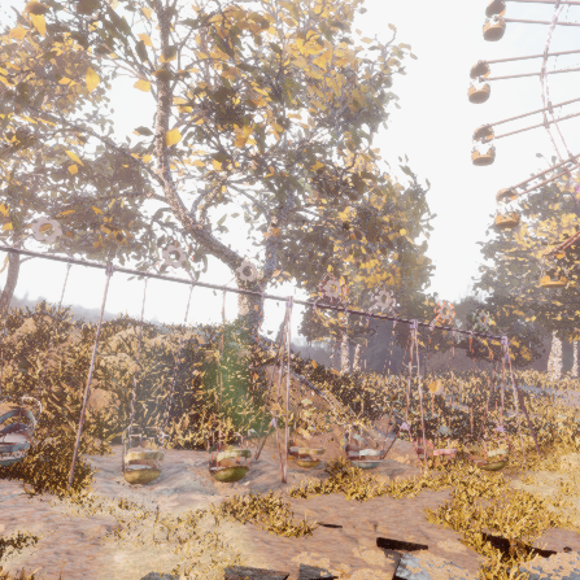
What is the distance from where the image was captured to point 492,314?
4407cm

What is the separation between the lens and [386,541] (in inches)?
355

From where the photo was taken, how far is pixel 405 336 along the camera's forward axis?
55568mm

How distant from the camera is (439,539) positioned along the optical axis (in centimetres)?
971

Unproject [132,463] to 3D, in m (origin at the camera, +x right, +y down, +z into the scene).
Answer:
(-4.83, 5.48, 13.38)

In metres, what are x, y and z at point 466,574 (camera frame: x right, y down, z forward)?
(3.65, 5.86, 8.03)

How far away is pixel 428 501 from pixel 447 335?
4693 cm

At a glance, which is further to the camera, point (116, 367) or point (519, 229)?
point (519, 229)

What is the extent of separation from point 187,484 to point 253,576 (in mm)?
5911

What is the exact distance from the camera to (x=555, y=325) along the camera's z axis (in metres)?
38.2

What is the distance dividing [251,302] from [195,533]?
882 inches

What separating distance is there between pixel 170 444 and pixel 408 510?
898 cm

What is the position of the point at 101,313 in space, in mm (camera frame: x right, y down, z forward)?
(-5392, 718, 12688)

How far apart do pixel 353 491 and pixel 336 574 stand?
4508mm

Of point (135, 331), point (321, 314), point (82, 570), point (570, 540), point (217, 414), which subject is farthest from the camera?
point (321, 314)

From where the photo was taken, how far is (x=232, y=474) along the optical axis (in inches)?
486

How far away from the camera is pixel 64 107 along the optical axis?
42.3m

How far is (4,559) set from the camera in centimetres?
765

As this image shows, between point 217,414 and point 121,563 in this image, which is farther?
point 217,414

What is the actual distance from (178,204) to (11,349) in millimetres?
11878

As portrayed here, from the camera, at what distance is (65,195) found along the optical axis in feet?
138

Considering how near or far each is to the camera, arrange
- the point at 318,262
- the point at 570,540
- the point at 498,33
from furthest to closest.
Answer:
1. the point at 318,262
2. the point at 498,33
3. the point at 570,540

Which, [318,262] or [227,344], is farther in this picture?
[318,262]
